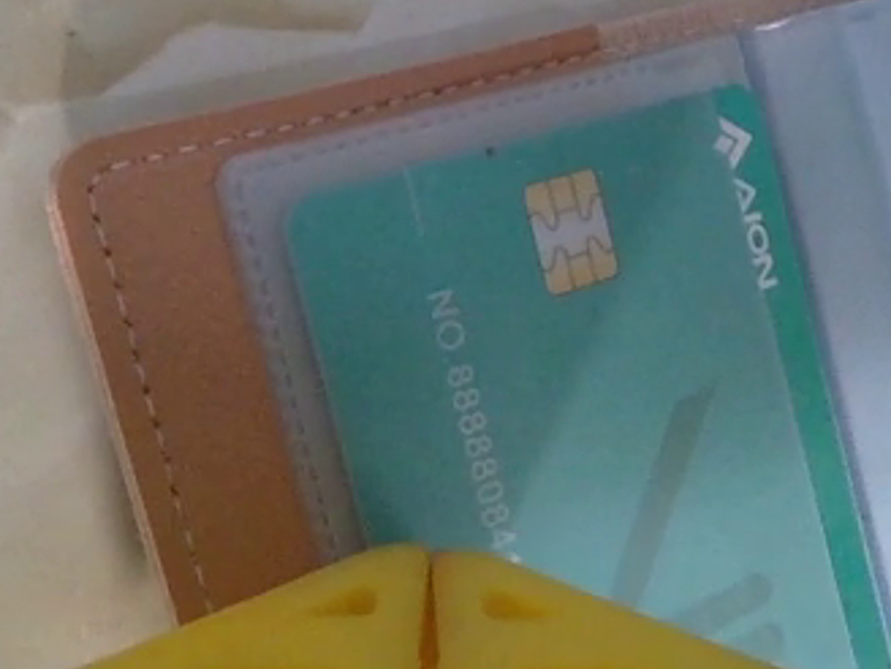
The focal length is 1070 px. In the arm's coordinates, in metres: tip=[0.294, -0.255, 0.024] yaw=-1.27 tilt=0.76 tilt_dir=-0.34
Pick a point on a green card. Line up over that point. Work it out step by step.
Green card: at (577, 368)
Going straight down, the gripper lands at: (379, 581)
Gap right in the picture ≈ 0.016 m
Gap up in the picture ≈ 0.020 m
Picture right, in the arm's axes = (cos(yaw), sin(yaw)) = (cos(-1.27), sin(-1.27)) = (0.296, -0.955)
Picture up, in the arm's axes = (-sin(yaw), cos(yaw)) = (0.955, 0.296)
Move = gap right * picture right + gap up * picture up = 0.016 * (0.296, -0.955) + 0.020 * (0.955, 0.296) = (0.024, -0.009) m
Target = tip + move = (0.294, -0.255) + (0.024, -0.009) = (0.318, -0.264) m
Length of the move = sqrt(0.024^2 + (-0.009)^2) = 0.026 m
Lined up already (within 0.02 m)? 0.026 >= 0.02, so no
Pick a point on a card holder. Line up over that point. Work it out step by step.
Card holder: at (148, 341)
Going straight down, the gripper lands at: (379, 581)
Gap right in the picture ≈ -0.025 m
Gap up in the picture ≈ 0.022 m
Picture right, in the arm's axes = (cos(yaw), sin(yaw)) = (cos(-1.27), sin(-1.27)) = (0.296, -0.955)
Picture up, in the arm's axes = (-sin(yaw), cos(yaw)) = (0.955, 0.296)
Move = gap right * picture right + gap up * picture up = -0.025 * (0.296, -0.955) + 0.022 * (0.955, 0.296) = (0.014, 0.030) m
Target = tip + move = (0.294, -0.255) + (0.014, 0.030) = (0.308, -0.225) m
Length of the move = sqrt(0.014^2 + 0.030^2) = 0.033 m
Lined up already (within 0.02 m)? 0.033 >= 0.02, so no
